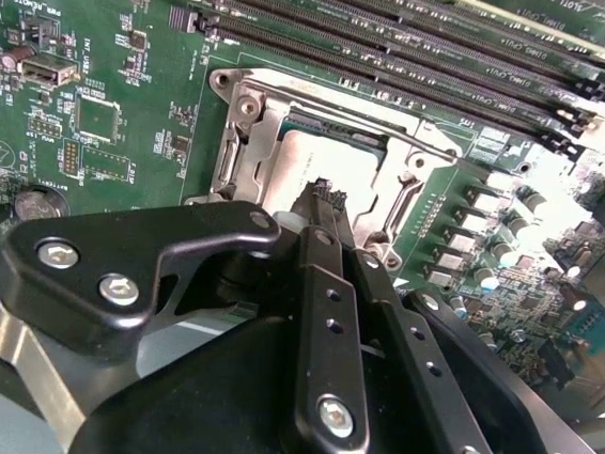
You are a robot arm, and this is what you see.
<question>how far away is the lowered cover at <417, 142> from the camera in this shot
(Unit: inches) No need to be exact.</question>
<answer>7</answer>
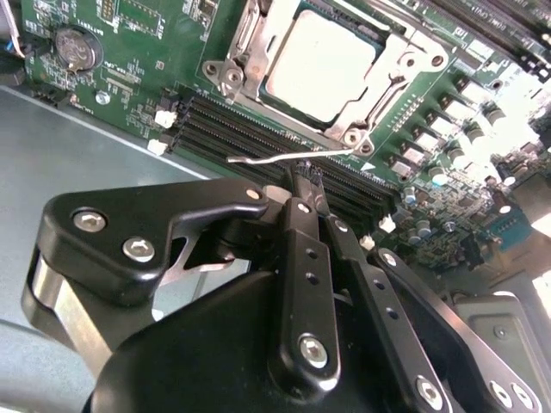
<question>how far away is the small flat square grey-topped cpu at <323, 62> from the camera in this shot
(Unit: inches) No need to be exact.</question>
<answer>6</answer>
